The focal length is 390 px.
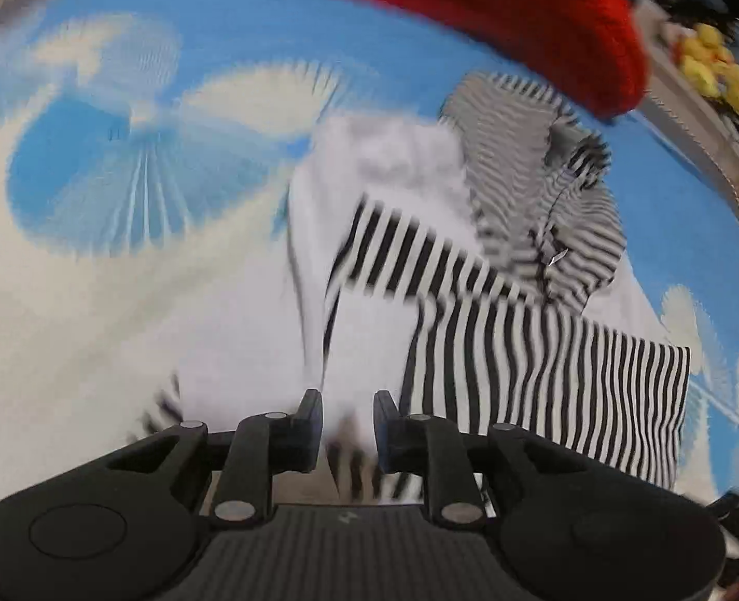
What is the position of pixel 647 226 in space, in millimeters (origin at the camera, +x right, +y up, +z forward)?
(422, 113, 465)

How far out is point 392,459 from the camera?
10.0 centimetres

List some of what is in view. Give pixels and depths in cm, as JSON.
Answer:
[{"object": "plain white panel", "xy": [377, 177], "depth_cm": 31.1}, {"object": "black-and-white striped garment", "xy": [543, 364], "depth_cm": 30.1}]

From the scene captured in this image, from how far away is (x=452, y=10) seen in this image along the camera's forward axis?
47.8 centimetres

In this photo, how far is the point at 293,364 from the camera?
0.774 ft

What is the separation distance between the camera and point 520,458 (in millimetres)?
78

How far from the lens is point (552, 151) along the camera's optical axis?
409 millimetres

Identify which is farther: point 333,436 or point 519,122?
point 519,122

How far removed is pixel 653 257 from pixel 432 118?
1.198 feet

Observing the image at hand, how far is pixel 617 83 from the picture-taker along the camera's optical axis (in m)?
0.470

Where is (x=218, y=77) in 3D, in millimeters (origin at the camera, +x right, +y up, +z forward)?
(-151, 229, 323)

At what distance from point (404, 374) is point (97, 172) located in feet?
0.951

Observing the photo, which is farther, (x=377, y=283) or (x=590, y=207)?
(x=590, y=207)

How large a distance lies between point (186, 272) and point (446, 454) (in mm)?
215

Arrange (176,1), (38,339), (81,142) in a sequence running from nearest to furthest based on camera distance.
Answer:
(38,339) → (81,142) → (176,1)

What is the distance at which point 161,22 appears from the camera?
1.120ft

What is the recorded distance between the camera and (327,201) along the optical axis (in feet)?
0.884

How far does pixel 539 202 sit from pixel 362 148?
19.7 centimetres
